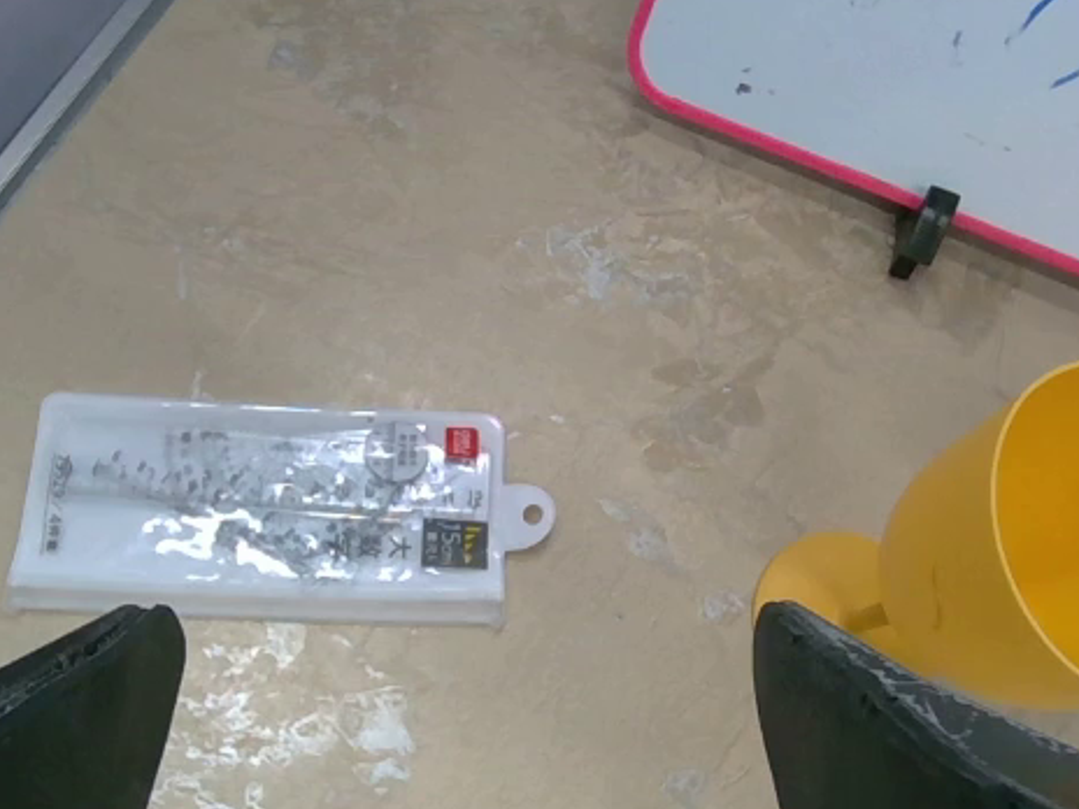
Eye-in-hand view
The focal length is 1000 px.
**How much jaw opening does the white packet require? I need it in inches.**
3.1 inches

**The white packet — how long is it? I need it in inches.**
7.6 inches

